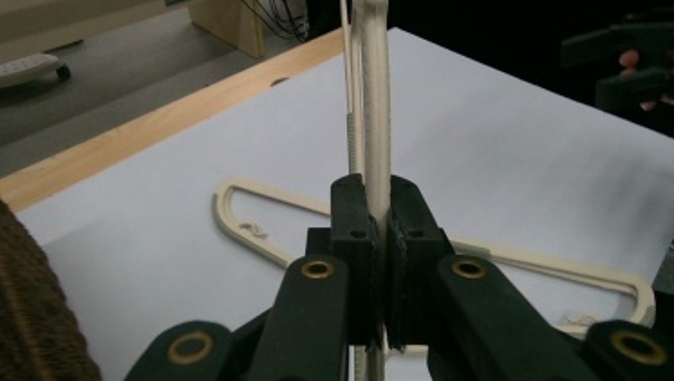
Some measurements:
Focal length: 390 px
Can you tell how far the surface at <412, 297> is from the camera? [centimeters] In camera coordinates, the surface at <412, 297> has a depth of 8.0 centimeters.
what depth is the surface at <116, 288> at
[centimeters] The surface at <116, 288> appears at a camera distance of 34.5 centimeters.
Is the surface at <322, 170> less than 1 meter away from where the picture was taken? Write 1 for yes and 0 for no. 1
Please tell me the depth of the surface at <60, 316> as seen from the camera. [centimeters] The surface at <60, 316> appears at a camera distance of 27.5 centimeters.
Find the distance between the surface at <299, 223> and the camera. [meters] From the lens, the surface at <299, 223> is about 0.400 meters away.
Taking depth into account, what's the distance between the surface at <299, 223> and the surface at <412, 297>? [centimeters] A straight line from the surface at <299, 223> to the surface at <412, 297> would be 32.5 centimeters long.
